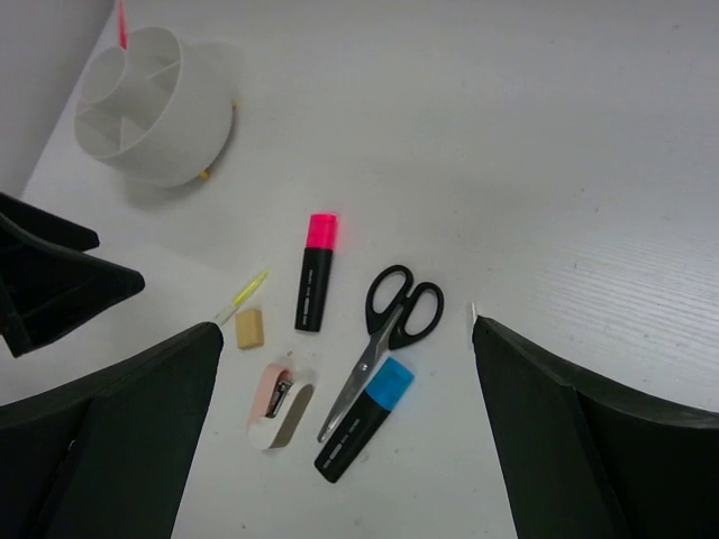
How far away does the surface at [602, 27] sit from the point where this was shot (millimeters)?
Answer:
355 mm
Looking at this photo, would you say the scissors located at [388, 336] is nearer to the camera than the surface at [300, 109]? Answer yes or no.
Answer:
yes
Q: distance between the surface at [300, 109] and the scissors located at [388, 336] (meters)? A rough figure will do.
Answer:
0.26 m
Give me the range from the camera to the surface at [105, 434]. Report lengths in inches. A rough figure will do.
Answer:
3 in
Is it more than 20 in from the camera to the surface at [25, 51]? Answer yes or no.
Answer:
yes
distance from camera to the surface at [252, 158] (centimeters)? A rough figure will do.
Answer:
47 cm
